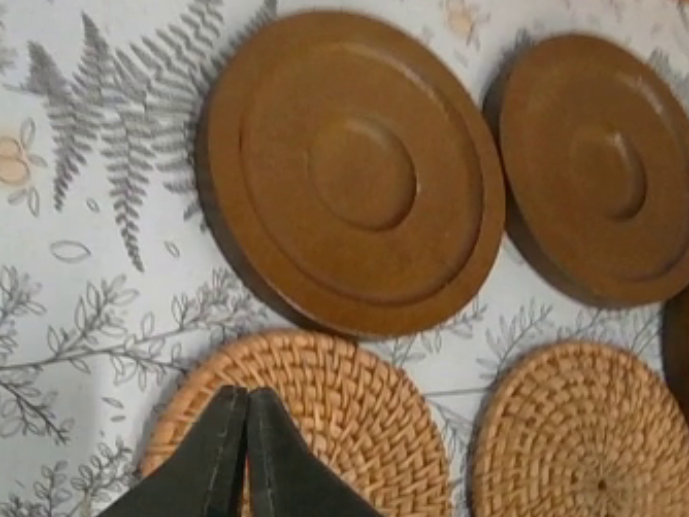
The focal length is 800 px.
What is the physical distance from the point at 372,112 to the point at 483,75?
0.063m

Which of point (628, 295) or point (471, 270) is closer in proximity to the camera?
point (471, 270)

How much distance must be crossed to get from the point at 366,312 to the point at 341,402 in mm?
28

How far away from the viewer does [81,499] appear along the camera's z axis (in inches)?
7.78

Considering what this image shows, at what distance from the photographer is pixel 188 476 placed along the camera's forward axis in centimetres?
9.7

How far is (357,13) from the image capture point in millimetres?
271

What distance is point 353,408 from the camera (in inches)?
9.40

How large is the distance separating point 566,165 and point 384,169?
81 mm

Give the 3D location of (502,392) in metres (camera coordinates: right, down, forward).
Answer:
(0.052, 0.045, 0.270)

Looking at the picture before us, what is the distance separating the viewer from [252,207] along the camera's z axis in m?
0.234

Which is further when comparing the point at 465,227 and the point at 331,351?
the point at 465,227

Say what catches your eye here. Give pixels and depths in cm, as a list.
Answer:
- tan woven round coaster [337,404]: 23.6 cm

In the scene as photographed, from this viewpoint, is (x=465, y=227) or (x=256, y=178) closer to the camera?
(x=256, y=178)

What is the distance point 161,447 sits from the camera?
0.204 meters

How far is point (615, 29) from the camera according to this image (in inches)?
13.99

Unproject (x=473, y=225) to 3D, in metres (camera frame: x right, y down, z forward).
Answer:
(0.042, -0.011, 0.276)

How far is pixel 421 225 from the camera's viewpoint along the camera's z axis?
266mm

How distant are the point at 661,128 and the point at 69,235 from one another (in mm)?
240
